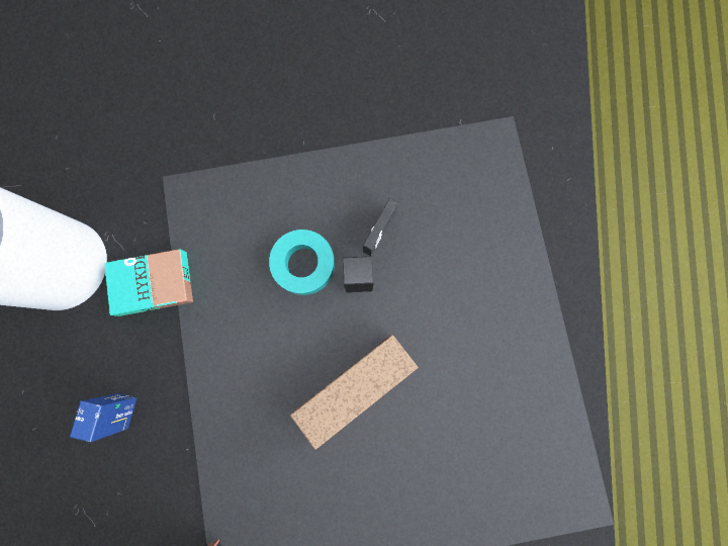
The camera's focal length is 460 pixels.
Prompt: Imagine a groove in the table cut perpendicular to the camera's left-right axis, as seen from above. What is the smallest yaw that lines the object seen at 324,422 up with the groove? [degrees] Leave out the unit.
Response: 53

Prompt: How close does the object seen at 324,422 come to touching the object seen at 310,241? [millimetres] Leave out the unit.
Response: 77

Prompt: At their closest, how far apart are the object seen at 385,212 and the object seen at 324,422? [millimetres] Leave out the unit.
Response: 80

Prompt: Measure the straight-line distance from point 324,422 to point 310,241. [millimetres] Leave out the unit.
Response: 166

